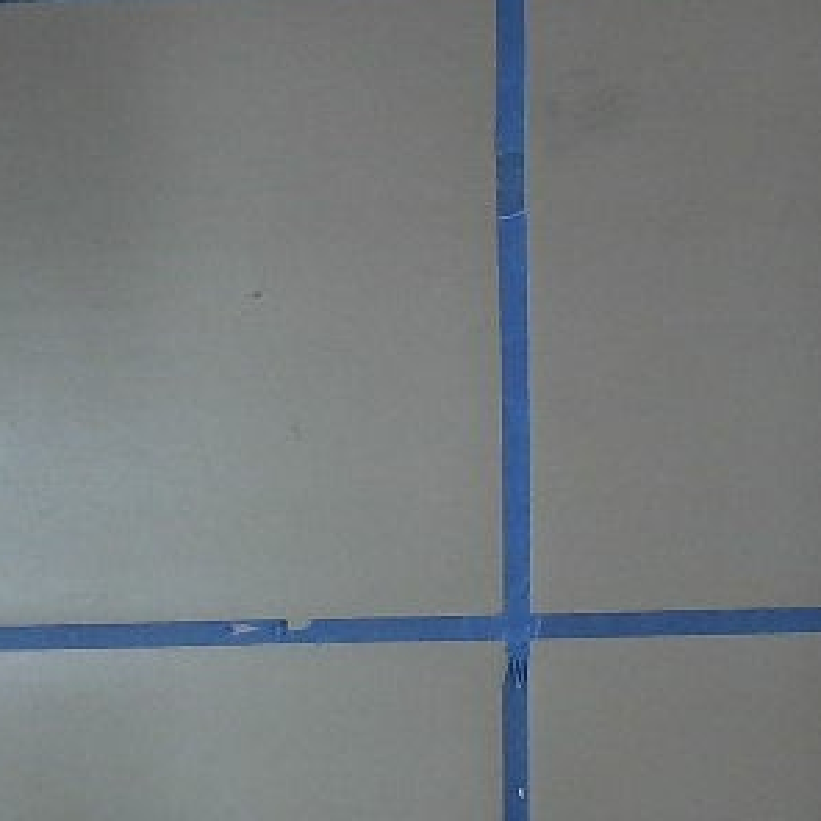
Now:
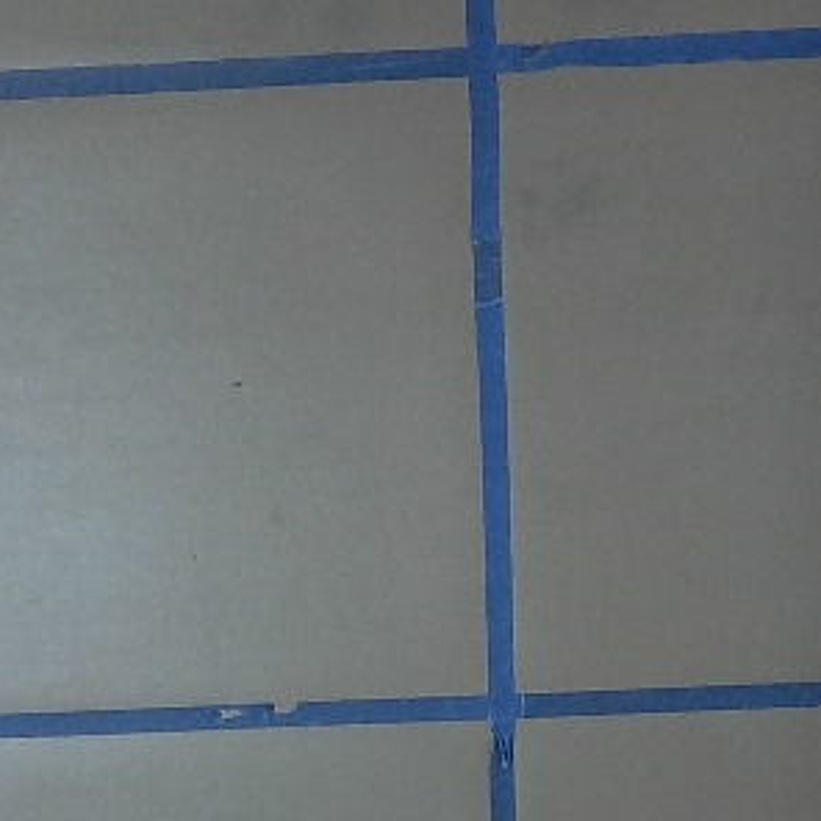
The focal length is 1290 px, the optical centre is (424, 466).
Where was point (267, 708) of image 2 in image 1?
[281, 624]
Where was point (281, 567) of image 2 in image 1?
[297, 481]
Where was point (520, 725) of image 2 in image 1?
[533, 645]
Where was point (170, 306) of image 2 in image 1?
[190, 214]
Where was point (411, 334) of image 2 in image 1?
[432, 246]
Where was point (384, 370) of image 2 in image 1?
[404, 282]
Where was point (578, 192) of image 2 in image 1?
[603, 104]
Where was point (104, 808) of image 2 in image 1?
[115, 723]
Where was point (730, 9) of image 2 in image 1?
out of view
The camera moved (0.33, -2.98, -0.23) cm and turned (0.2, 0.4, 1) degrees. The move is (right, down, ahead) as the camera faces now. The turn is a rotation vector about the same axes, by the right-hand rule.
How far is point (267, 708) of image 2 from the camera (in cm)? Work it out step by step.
In image 1: (281, 624)
Lens distortion: small
With the camera's turn undone = (281, 624) rotated by (-0.2, -0.4, -1) degrees = (275, 631)
Shift in y = 631 - 708 = -77 px
Pixels from centre = 631 - 466 = 165 px
Depth = (focal length * move down - pixels from centre * move ahead) / shift = (1290 * (-2.98) - 165 * (-0.23)) / (-77) = (-3844.2 - (-37.95)) / (-77) = -3806.25 / (-77) = 49.4 cm
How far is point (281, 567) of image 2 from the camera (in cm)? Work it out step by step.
In image 1: (297, 481)
Lens distortion: small
With the camera's turn undone = (297, 481) rotated by (-0.2, -0.4, -1) degrees = (288, 488)
Shift in y = 488 - 567 = -79 px
Pixels from centre = 488 - 466 = 22 px
Depth = (focal length * move down - pixels from centre * move ahead) / shift = (1290 * (-2.98) - 22 * (-0.23)) / (-79) = (-3844.2 - (-5.06)) / (-79) = -3839.14 / (-79) = 48.6 cm
